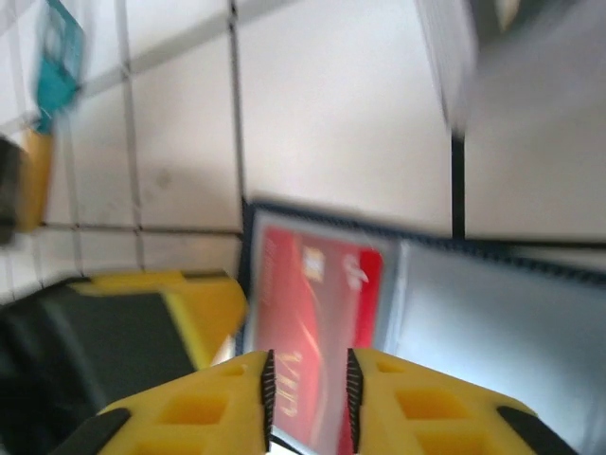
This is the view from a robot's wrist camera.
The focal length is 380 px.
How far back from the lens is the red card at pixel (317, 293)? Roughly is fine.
146 mm

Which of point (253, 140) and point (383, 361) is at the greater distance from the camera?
point (253, 140)

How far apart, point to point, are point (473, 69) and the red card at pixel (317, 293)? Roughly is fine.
93 mm

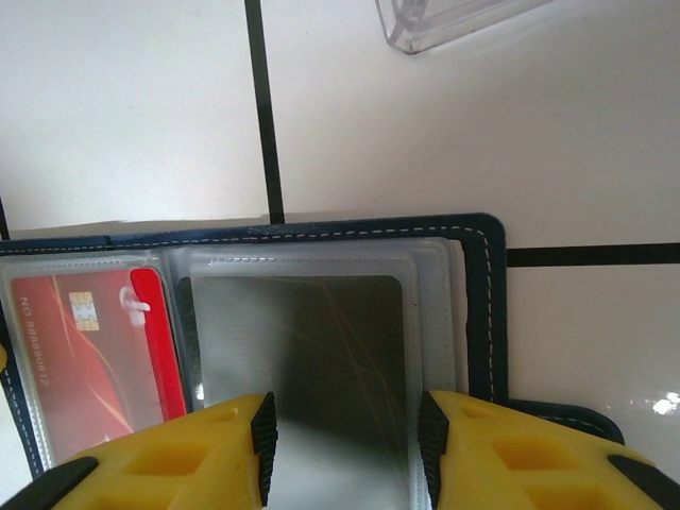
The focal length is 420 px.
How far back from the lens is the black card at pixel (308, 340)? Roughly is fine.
103 mm

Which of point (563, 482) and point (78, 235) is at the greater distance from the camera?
point (78, 235)

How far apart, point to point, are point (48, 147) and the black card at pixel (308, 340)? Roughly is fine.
96 mm

